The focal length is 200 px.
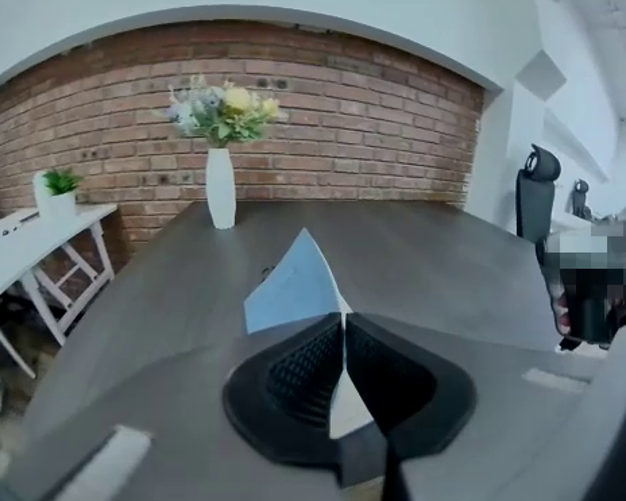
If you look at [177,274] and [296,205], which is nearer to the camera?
[177,274]

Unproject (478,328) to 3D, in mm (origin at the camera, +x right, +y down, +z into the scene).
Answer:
(251, 133, 253)

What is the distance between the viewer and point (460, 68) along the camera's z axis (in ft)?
1.698

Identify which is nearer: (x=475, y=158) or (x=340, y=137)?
(x=340, y=137)

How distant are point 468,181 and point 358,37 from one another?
0.955m

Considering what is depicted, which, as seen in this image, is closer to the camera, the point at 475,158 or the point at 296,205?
the point at 296,205

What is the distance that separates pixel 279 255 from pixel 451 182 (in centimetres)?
100.7

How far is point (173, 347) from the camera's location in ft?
0.748

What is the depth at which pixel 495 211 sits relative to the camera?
2.679ft

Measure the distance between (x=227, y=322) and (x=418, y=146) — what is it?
0.974 meters

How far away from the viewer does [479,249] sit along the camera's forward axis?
1.565 feet

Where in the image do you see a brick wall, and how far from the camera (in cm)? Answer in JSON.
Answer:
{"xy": [351, 119], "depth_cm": 68.2}

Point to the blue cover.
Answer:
(289, 281)

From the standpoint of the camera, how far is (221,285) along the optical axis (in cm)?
34.1

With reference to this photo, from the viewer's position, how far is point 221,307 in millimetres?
298

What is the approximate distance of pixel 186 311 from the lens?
28.3cm

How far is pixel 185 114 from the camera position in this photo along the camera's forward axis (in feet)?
1.164

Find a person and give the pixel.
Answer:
(599, 281)

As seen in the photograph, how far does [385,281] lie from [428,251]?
19.0 cm

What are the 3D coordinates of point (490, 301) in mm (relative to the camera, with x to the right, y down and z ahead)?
(325, 109, 298)
